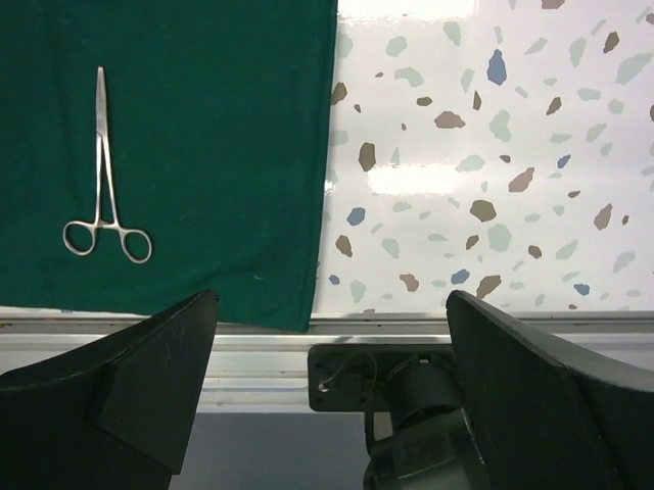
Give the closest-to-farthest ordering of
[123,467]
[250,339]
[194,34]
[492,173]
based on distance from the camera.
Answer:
[123,467] → [194,34] → [492,173] → [250,339]

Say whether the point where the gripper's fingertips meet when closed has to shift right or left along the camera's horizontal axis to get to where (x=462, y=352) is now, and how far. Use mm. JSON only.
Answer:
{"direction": "right", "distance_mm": 43}

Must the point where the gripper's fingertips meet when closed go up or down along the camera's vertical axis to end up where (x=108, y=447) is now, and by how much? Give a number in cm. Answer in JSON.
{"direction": "down", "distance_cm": 2.1}

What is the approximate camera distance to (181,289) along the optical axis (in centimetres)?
32.7

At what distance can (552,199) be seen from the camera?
302mm

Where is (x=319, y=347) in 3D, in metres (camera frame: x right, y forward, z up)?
(-0.014, 0.353, -0.084)

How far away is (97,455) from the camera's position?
0.245 ft

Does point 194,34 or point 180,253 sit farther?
point 180,253

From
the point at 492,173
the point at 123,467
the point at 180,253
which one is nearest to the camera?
the point at 123,467

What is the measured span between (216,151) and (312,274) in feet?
0.381

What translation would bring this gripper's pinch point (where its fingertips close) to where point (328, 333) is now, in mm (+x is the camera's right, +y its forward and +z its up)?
(-4, 201, -53)

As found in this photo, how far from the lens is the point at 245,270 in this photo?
1.054ft

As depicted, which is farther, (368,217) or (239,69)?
(368,217)

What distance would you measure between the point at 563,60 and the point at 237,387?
1.201 ft

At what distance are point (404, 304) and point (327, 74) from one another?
7.46 inches

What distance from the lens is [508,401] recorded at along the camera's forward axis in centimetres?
9.6

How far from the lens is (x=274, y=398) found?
376mm

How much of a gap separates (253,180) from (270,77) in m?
0.071

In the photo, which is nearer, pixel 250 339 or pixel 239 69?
pixel 239 69

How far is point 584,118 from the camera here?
279 mm

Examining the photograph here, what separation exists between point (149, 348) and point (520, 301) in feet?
1.037

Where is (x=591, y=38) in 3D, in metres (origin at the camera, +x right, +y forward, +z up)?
(0.167, 0.258, 0.139)

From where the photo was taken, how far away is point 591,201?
303 millimetres

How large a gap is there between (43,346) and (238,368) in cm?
17.3

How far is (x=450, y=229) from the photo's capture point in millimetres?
312

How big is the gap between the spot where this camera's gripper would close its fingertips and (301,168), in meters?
0.161

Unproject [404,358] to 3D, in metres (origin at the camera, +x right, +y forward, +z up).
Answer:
(0.060, 0.349, -0.093)
